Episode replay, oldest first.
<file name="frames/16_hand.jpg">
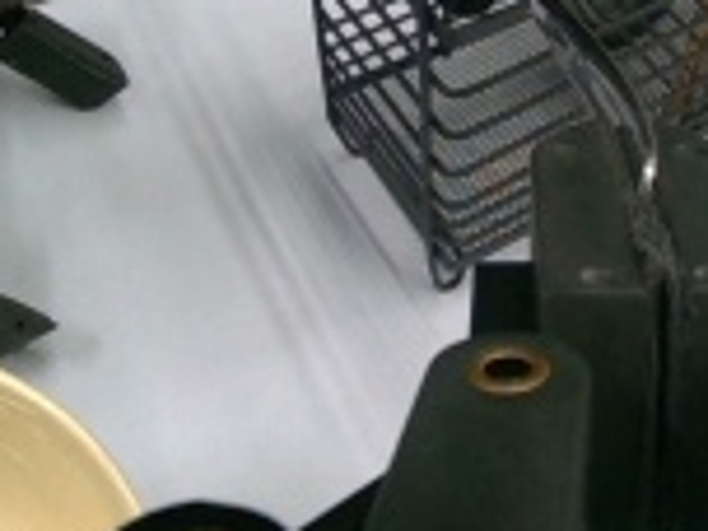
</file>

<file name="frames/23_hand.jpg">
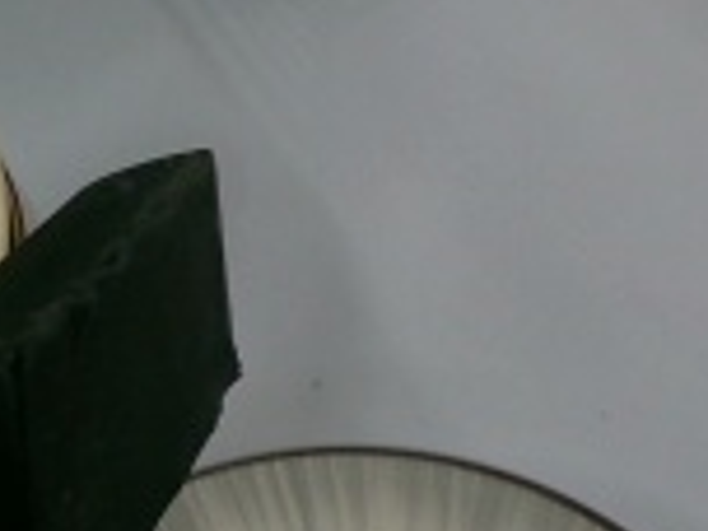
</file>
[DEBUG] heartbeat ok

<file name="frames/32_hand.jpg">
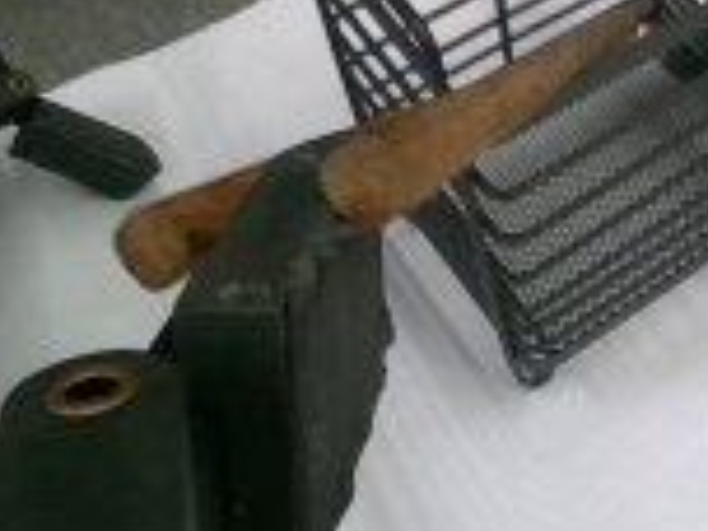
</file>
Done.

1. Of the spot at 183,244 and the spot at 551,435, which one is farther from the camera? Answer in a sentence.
The spot at 551,435 is more distant.
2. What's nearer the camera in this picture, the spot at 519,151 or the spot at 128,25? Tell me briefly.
The spot at 519,151.
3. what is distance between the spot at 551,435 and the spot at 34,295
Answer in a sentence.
They're about 16.4 centimeters apart.
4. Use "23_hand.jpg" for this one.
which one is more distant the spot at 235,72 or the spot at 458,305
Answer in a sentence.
That's the spot at 235,72.
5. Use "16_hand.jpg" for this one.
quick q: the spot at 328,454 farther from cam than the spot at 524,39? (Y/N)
N
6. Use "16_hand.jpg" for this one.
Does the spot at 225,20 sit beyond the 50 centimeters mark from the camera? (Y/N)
N
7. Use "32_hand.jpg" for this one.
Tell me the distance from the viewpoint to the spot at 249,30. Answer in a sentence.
It's about 37.3 centimeters away.
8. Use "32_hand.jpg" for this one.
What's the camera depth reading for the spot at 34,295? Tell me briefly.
Looks like 33.2 centimeters.
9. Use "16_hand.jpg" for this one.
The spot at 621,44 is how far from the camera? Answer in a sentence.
It's about 34.4 centimeters away.
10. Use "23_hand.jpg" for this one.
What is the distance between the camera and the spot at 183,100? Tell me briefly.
29.6 centimeters from the camera.
